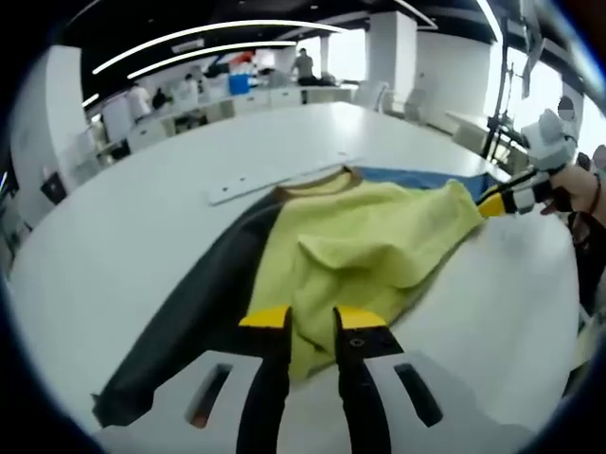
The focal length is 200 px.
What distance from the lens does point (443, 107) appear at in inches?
119.64

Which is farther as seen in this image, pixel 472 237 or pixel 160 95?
pixel 160 95

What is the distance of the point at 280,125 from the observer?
1.824 ft

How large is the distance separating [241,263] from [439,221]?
218mm

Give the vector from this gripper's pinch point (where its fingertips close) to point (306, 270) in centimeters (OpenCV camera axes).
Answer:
(-0.1, -1.3, 2.9)

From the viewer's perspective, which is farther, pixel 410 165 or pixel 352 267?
pixel 410 165

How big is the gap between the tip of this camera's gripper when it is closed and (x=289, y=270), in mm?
55

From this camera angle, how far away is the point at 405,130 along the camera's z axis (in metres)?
0.558

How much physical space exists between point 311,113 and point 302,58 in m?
4.276

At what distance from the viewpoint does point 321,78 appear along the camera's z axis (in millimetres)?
2199

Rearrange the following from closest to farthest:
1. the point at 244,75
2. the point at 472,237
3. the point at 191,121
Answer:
1. the point at 472,237
2. the point at 244,75
3. the point at 191,121

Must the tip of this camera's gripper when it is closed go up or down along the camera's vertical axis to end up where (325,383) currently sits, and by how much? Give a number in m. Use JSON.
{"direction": "down", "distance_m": 0.062}

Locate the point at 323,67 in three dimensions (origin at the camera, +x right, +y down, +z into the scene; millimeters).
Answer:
(357, -4302, 4371)

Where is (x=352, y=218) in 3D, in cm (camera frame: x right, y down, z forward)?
(4.8, -0.4, 22.4)

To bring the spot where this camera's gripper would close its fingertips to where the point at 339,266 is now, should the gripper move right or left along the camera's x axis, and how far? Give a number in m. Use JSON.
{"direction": "right", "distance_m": 0.024}

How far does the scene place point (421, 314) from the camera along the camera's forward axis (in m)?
0.137

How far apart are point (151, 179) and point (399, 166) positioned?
0.527 m

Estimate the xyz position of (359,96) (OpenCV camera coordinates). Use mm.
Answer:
(592, -1532, 2042)

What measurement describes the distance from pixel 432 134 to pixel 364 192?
54.7 centimetres

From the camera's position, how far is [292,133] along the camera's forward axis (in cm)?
48.6

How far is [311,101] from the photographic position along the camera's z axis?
119.97 inches

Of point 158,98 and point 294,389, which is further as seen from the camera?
point 158,98

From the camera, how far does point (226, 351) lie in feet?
0.208

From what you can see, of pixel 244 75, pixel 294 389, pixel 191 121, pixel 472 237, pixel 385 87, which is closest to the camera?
pixel 294 389

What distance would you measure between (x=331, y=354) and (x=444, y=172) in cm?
39.8

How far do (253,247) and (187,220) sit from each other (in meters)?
0.121

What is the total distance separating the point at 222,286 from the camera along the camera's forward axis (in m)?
0.156
